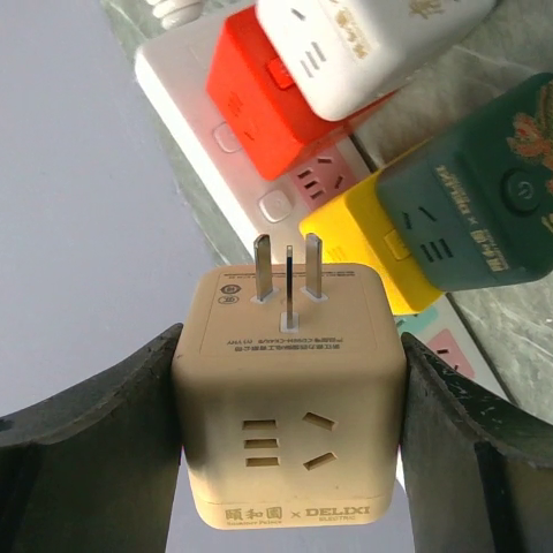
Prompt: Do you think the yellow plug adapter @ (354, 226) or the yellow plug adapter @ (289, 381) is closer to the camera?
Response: The yellow plug adapter @ (289, 381).

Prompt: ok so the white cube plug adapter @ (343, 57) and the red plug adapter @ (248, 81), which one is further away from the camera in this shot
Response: The red plug adapter.

